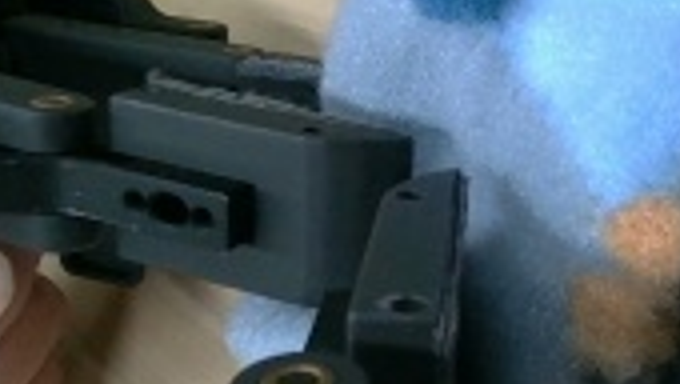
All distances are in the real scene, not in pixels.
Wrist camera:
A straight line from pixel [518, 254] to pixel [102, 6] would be 0.114 metres long.
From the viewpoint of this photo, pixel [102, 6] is 0.184 metres away.
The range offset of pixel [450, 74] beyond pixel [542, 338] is 0.021 metres.
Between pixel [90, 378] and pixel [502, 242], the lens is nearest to pixel [502, 242].
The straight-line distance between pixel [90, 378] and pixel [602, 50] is 0.157 metres.
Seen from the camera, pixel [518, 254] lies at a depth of 0.105 metres.
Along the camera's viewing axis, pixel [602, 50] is 0.104 metres out.
